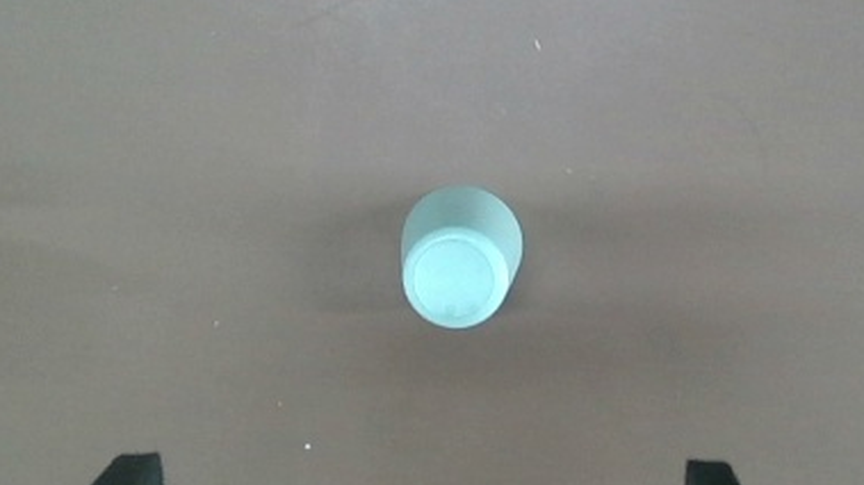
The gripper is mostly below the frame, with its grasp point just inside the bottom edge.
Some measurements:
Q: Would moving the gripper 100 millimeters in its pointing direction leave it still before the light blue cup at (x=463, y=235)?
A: Yes.
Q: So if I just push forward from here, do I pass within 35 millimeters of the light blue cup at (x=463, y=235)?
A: Yes.
